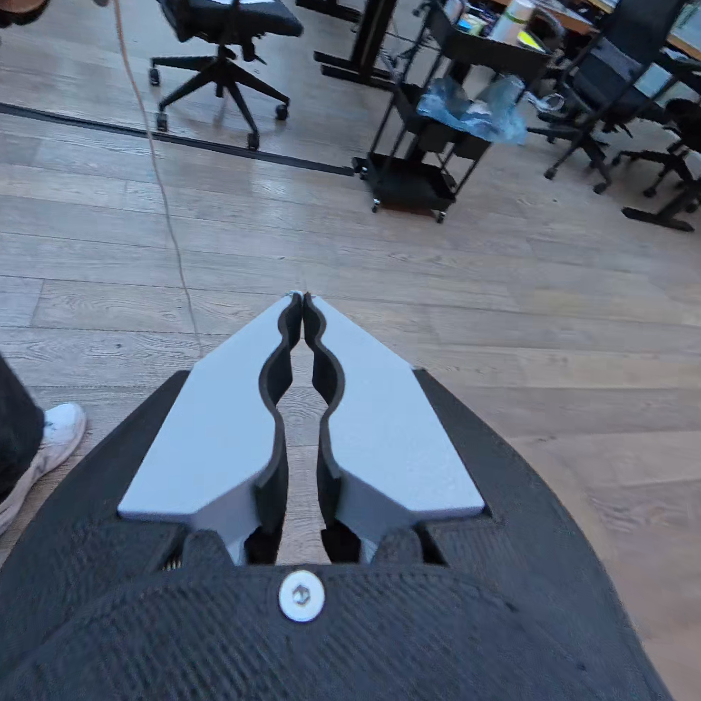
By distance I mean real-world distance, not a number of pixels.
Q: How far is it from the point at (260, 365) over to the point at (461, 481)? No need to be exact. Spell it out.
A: Five centimetres
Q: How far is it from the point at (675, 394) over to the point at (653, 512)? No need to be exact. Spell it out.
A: Sixty-two centimetres
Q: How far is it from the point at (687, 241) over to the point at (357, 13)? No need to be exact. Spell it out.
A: Three hundred four centimetres
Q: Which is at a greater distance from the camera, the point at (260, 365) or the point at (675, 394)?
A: The point at (675, 394)
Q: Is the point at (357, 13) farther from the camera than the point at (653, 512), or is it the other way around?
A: The point at (357, 13)
